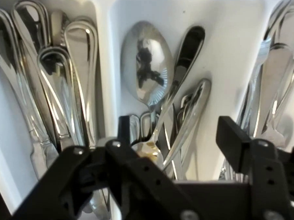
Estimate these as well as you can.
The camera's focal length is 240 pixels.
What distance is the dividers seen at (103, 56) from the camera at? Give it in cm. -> 15.4 centimeters
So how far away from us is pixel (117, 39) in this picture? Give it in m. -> 0.161 meters
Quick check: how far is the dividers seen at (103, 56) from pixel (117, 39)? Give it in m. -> 0.017 meters
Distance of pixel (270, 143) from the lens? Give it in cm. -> 13.0 centimeters
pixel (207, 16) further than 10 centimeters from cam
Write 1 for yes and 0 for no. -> 1
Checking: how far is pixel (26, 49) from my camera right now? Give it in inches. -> 6.4 inches
